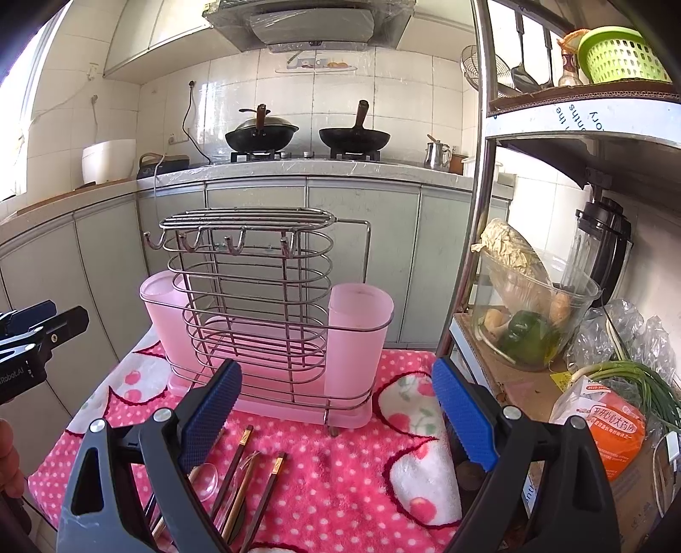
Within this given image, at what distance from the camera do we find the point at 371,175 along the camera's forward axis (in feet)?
2.64

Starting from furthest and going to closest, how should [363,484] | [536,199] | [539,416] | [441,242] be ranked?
[441,242]
[536,199]
[539,416]
[363,484]

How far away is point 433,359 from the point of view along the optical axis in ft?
1.30

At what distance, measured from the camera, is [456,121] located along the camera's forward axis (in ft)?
3.75

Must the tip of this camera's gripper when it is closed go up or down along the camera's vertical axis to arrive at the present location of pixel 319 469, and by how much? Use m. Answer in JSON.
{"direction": "down", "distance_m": 0.155}

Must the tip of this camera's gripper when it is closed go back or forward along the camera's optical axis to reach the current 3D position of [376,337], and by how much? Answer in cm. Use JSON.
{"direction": "forward", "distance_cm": 9.4}

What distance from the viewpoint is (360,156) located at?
103.5 centimetres

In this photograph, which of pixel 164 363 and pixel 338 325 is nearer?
pixel 338 325

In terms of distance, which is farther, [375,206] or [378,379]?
[375,206]

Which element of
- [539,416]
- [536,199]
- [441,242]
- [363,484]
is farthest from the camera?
[441,242]

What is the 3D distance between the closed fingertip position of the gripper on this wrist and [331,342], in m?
0.10

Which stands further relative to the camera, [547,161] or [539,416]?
[547,161]

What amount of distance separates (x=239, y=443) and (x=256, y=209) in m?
0.25

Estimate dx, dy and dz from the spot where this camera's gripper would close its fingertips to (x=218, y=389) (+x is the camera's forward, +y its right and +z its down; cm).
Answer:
(-4.4, -4.6, 0.1)

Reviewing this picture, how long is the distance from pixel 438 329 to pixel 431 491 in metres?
0.95

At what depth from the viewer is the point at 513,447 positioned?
0.05 metres

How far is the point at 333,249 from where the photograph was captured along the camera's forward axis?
0.93 metres

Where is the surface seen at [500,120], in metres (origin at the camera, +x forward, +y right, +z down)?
(0.290, 0.255, -0.268)

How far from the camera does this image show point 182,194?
83.9cm

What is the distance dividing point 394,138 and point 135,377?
1465mm

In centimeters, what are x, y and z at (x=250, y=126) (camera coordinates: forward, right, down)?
(86.9, -35.7, -66.3)

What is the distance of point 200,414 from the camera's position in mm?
69

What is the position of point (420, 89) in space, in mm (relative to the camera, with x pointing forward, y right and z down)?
(1079, 448, -1106)

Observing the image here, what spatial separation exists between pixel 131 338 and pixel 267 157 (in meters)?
1.03

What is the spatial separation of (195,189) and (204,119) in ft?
2.48

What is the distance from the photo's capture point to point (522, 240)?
345 millimetres

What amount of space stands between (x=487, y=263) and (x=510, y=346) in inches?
5.41
